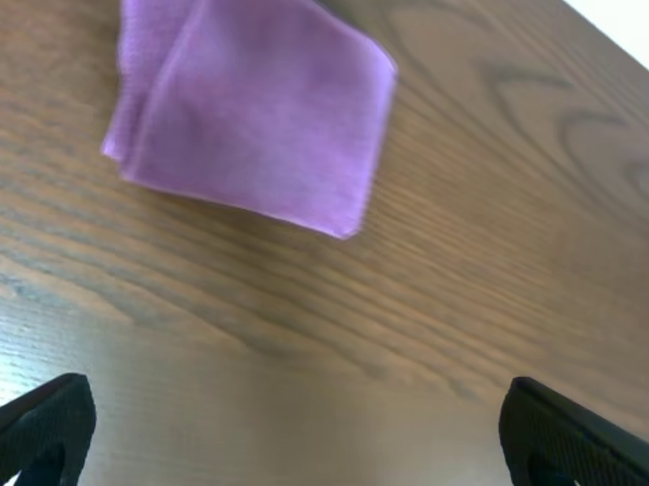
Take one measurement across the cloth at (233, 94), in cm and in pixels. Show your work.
True size ≈ 15.3 cm
Edges: (120, 66), (382, 131)
Apparent size = √((382 − 120)² + (131 − 66)²) = 270 px
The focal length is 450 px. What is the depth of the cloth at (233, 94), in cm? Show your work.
Depth = focal length × true size / apparent size = 450 × 15.3 / 270 = 25.5 cm
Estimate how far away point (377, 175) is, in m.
0.311
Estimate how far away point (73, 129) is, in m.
0.232
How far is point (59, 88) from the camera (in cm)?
22.9
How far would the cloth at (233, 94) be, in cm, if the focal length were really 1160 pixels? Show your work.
Depth = focal length × true size / apparent size = 1160 × 15.3 / 270 = 65.7 cm
